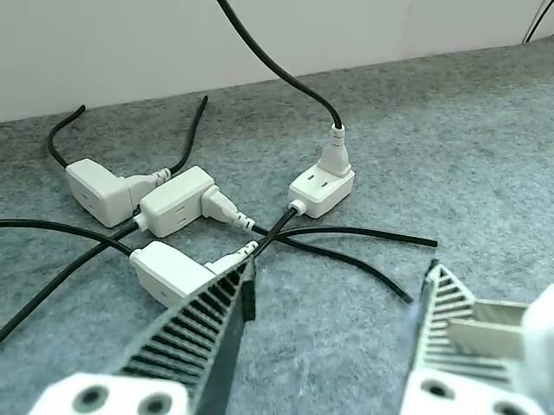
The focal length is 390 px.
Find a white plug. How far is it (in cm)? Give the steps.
Location: (325, 183)
Endpoints: (313, 165), (350, 191)
Size in the image = √((350 − 313)² + (191 − 165)²) = 45 px
True size ≈ 3.4 cm
Depth = focal length × true size ÷ size in the image = 390 × 3.4 ÷ 45 = 29.5 cm
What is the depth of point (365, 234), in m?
0.269
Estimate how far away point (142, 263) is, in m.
0.210
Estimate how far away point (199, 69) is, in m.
0.395
